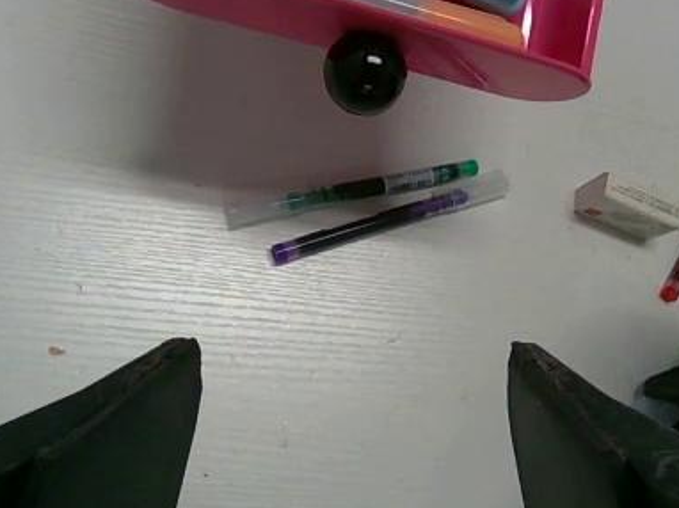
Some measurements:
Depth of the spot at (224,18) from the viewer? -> approximately 26.1 cm
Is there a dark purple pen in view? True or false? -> true
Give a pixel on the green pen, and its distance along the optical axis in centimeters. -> (379,183), 36.8 cm
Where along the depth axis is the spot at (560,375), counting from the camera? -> approximately 11.6 cm
